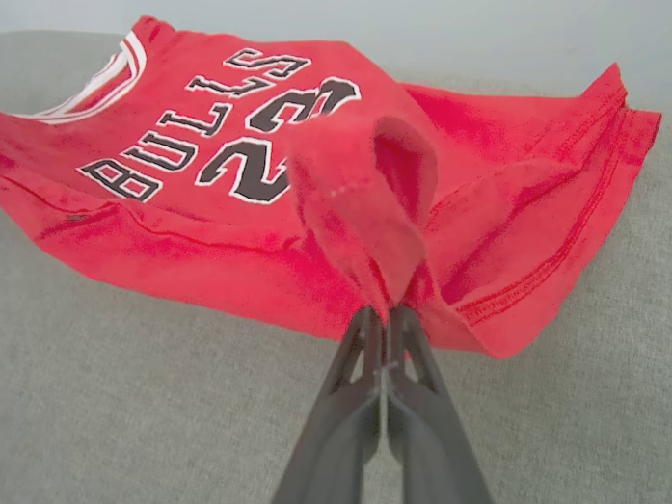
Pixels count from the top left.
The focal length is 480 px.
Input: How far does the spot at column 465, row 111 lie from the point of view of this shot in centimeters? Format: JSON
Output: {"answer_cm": 27.3}
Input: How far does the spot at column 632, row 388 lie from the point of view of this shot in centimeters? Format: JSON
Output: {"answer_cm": 20.2}
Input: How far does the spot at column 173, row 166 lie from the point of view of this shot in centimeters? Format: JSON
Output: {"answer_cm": 28.9}
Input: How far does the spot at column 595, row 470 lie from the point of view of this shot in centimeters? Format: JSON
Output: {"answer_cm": 19.2}
